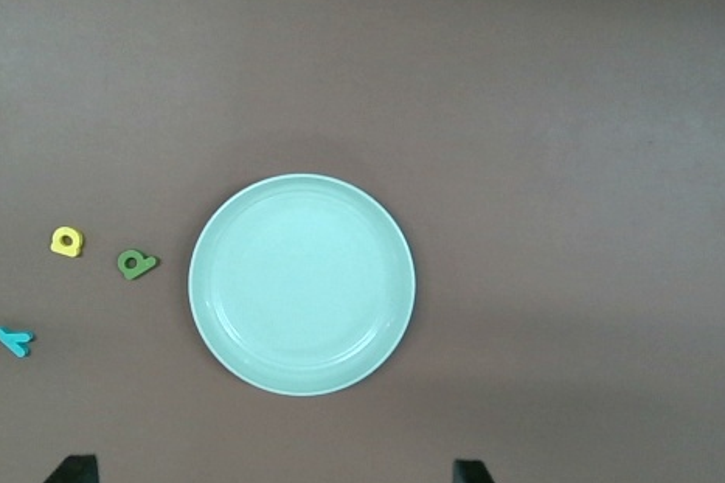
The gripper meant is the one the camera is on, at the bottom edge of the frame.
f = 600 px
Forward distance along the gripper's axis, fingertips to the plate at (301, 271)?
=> 38.8 cm
